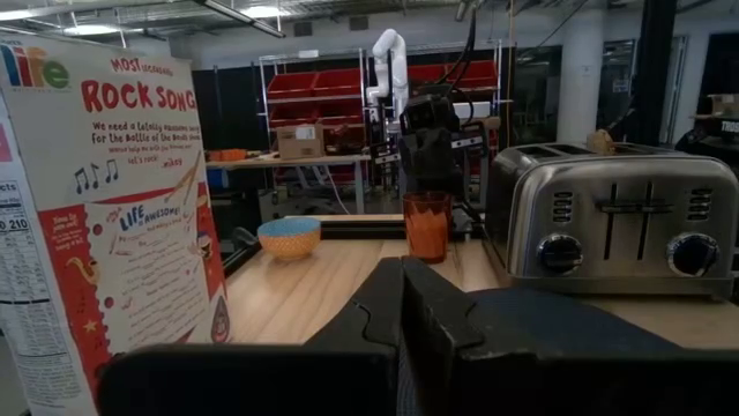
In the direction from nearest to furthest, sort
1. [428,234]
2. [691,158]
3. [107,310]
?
1. [107,310]
2. [691,158]
3. [428,234]

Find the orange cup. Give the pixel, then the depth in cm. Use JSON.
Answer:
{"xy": [426, 225], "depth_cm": 63.5}

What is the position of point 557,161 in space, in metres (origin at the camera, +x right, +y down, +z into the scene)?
(0.242, -0.066, 0.487)

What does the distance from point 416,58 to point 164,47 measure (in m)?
3.636

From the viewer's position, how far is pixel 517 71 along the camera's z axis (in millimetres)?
5210

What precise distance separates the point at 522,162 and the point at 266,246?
1.509 ft

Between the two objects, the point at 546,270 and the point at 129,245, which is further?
the point at 546,270

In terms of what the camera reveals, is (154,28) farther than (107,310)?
Yes

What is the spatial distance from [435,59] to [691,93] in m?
3.427

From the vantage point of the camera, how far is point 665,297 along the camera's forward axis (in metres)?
0.497

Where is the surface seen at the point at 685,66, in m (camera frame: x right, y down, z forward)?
(4.154, -1.927, 4.907)

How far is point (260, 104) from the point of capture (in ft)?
15.860

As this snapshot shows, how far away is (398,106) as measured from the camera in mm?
2747

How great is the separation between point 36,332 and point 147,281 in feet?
0.278

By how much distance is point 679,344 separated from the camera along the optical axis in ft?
1.317

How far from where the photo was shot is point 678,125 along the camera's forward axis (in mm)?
5101

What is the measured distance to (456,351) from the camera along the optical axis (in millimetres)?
61

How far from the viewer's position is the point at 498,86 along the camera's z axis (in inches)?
195.27
